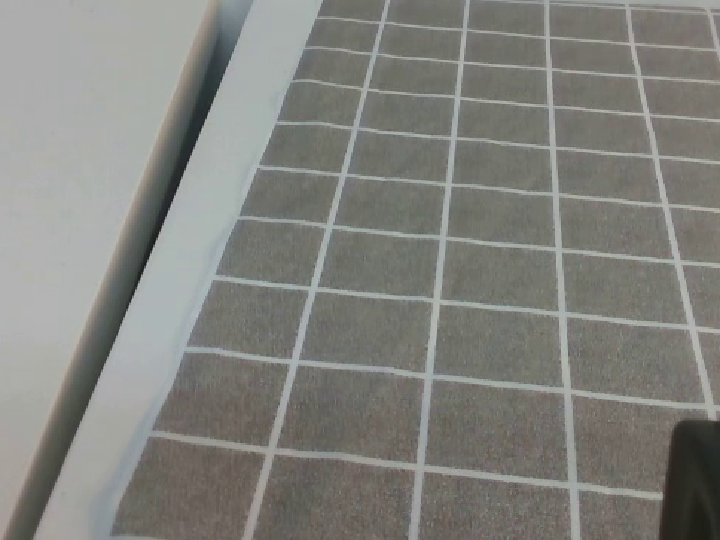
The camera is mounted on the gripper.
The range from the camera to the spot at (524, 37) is 53.9 cm.
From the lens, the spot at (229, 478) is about 29.4 cm away.
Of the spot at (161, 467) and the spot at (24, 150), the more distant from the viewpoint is the spot at (24, 150).
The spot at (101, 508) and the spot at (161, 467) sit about 2.2 cm from each other.
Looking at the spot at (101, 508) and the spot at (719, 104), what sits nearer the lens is the spot at (101, 508).
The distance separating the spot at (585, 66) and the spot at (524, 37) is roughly 4.6 cm.
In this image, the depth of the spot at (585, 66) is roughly 51.4 cm.
